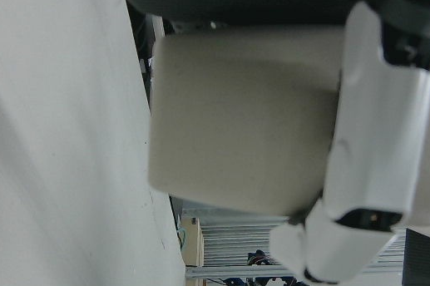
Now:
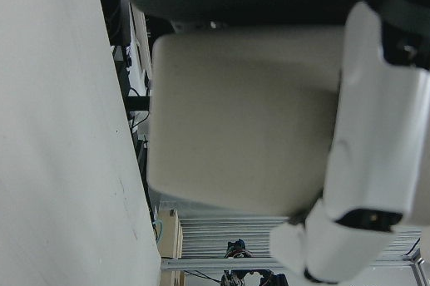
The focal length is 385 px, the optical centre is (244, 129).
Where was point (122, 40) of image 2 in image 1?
[147, 53]
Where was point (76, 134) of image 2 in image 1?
[111, 148]
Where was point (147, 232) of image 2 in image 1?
[173, 241]
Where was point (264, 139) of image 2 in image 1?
moved
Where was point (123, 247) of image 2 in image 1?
[153, 257]
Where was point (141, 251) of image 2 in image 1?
[169, 260]
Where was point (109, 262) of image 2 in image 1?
[141, 272]
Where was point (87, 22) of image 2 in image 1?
[119, 39]
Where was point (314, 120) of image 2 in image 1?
moved
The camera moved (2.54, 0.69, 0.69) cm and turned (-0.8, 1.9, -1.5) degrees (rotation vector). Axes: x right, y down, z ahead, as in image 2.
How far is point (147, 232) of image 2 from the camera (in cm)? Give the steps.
Match in image 1: (173, 241)
Lens distortion: small
With the camera's turn undone = (173, 241) rotated by (0.8, -1.9, 1.5) degrees = (157, 234)
Parallax in x = 157 − 147 = 10 px
Pixels from centre = 157 − 244 = -87 px
Depth = (focal length × move right − pixels from centre × move ahead) / parallax = (385 × 2.54 − (-87) × 0.69) / 10 = (977.9 − (-60.03)) / 10 = 1037.93 / 10 = 103.8 cm
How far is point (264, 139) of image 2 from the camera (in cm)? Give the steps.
Match in image 1: it moved, so can't triangulate
Depth by eye ≈ 9.7 cm
